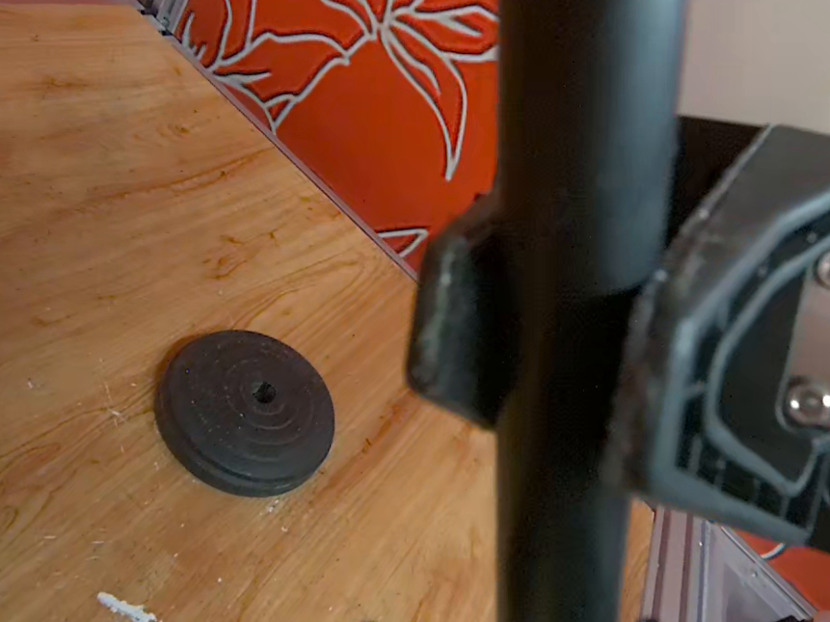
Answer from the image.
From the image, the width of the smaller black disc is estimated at 11.0 cm.
